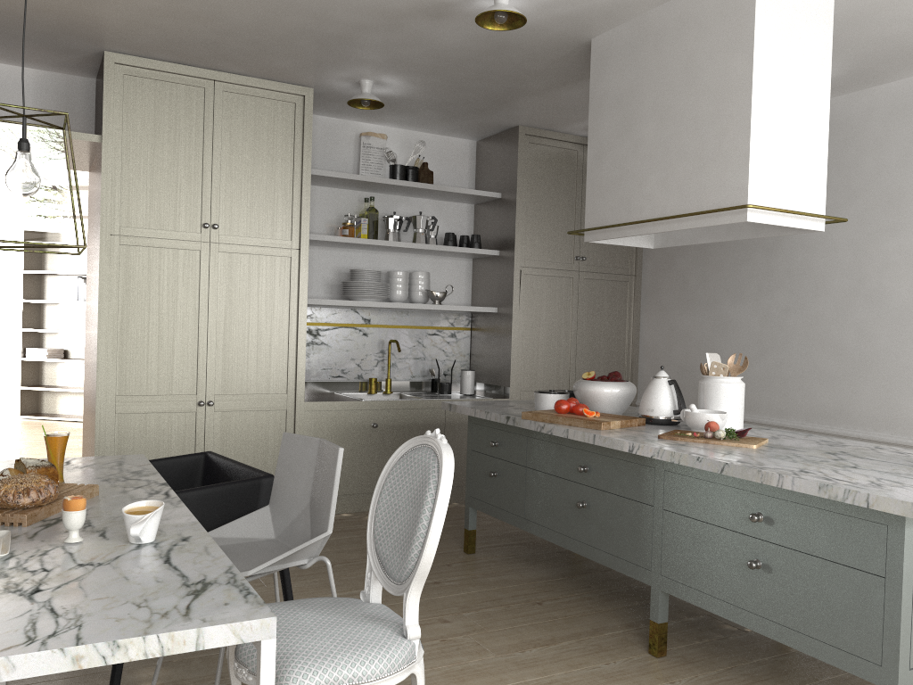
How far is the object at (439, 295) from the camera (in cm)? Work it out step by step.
Edge pixels: (427, 294), (453, 287)
Real span ≈ 17.6 cm
Apparent span = √((453 - 427)² + (294 - 287)²) = 27 px
Focal length ≈ 790 px
Depth = focal length × real span / apparent span = 790 × 17.6 / 27 = 515.0 cm
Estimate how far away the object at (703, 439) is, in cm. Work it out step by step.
Edge pixels: (659, 434), (766, 444)
Real span ≈ 37.4 cm
Apparent span = √((766 - 659)² + (444 - 434)²) = 107 px
Depth = focal length × real span / apparent span = 790 × 37.4 / 107 = 276.1 cm
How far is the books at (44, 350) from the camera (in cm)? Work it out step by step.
Edge pixels: (25, 350), (63, 350)
Real span ≈ 39.1 cm
Apparent span = 63 - 25 = 38 px
Depth = focal length × real span / apparent span = 790 × 39.1 / 38 = 812.9 cm
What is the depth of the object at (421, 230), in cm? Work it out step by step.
Edge pixels: (404, 228), (438, 228)
Real span ≈ 21.1 cm
Apparent span = 438 - 404 = 34 px
Depth = focal length × real span / apparent span = 790 × 21.1 / 34 = 490.3 cm
